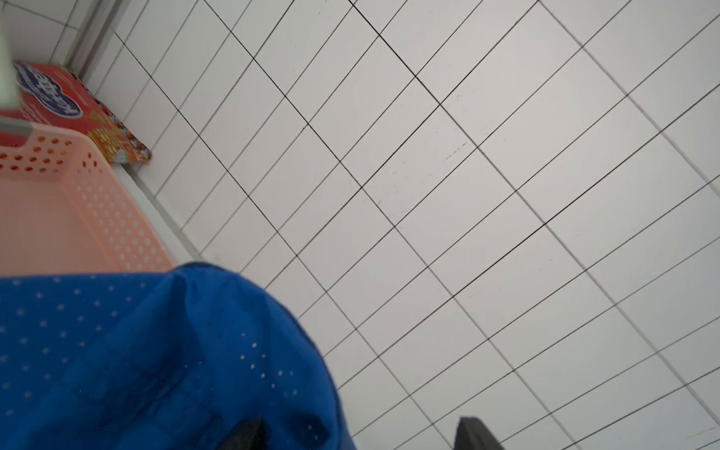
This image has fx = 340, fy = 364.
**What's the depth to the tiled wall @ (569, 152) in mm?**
442

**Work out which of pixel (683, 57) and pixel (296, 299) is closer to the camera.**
pixel (683, 57)

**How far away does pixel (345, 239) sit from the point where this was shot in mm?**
549

